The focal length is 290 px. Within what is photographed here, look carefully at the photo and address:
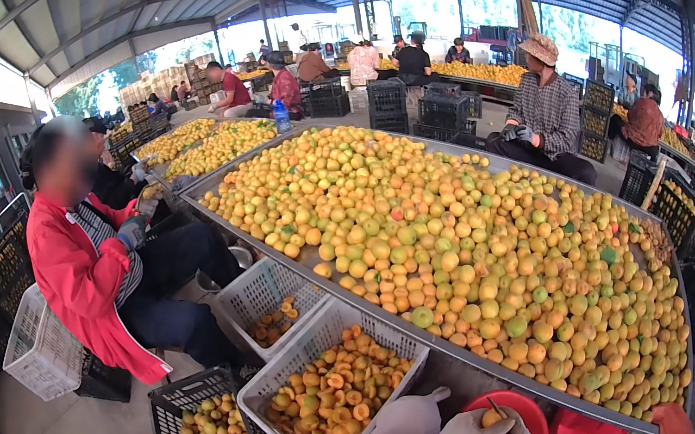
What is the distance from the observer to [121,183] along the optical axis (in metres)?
1.306

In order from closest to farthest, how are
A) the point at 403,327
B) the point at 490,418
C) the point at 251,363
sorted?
the point at 490,418 < the point at 403,327 < the point at 251,363

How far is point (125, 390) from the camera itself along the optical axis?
2.608 ft

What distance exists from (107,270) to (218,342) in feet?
1.288

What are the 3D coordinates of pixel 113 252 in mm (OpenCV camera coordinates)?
(-639, 85, 578)

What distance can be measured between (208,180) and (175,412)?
1153 millimetres

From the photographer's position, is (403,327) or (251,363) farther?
(251,363)

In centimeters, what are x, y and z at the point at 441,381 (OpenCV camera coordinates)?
(34.6, 58.2, 85.4)

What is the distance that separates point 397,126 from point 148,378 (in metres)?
2.624

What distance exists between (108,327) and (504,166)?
1.707m

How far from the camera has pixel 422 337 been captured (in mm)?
559

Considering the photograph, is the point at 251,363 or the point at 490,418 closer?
the point at 490,418

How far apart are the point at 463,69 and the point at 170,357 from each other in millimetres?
4378

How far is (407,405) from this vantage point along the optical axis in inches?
17.27

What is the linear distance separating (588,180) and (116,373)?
7.834 feet

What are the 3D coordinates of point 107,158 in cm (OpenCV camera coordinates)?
(-243.6, -66.2, 209.3)

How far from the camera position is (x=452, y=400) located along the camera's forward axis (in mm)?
854

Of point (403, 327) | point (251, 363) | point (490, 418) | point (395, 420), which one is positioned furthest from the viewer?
point (251, 363)

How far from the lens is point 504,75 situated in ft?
9.835

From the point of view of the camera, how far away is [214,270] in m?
1.070

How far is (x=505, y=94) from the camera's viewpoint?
11.316 feet

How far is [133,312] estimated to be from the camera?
24.54 inches
